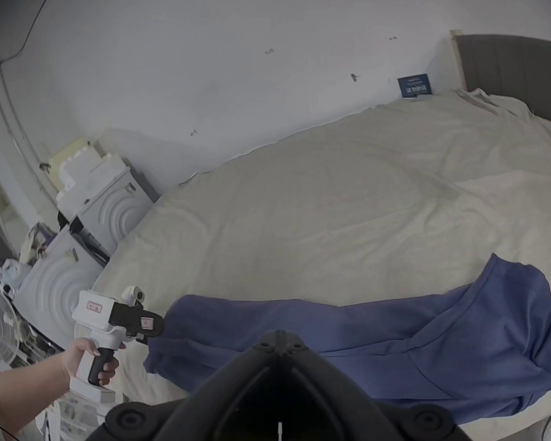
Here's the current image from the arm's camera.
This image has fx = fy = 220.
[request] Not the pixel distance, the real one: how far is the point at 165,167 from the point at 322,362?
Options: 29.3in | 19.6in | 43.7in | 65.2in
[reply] 65.2in
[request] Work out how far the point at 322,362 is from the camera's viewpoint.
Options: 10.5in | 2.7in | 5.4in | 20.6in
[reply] 2.7in
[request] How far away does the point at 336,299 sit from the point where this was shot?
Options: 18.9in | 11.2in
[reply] 11.2in
